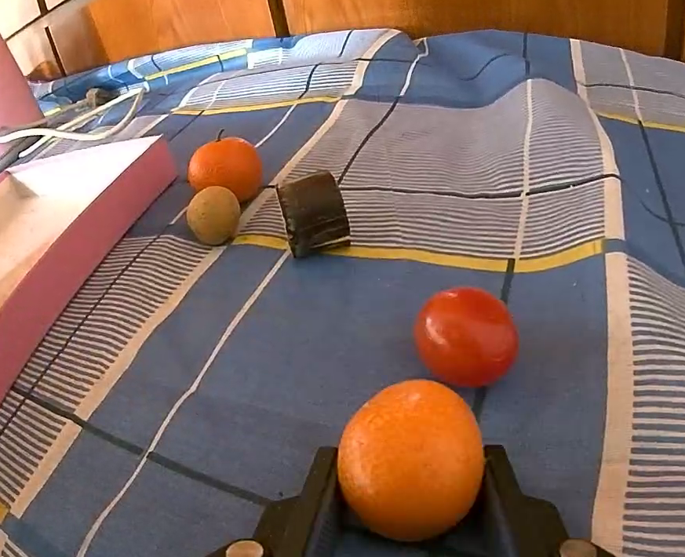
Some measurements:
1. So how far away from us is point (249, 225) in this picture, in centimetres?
The estimated depth of point (249, 225) from the camera is 22.9cm.
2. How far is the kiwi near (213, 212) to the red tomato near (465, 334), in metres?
The estimated distance from the red tomato near (465, 334) to the kiwi near (213, 212) is 0.135m.
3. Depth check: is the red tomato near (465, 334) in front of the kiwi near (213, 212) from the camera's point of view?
yes
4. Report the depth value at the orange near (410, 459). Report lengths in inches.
The distance from the camera to the orange near (410, 459) is 3.6in.
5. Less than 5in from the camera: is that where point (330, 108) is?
no
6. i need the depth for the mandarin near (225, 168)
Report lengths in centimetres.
Measured from the camera, the mandarin near (225, 168) is 22.9cm away.
